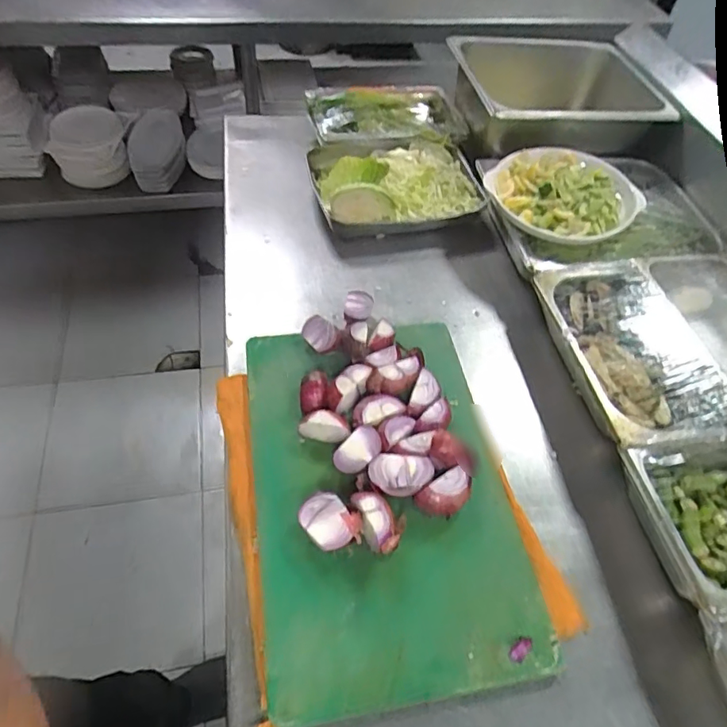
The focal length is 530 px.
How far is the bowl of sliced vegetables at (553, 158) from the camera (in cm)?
77.2
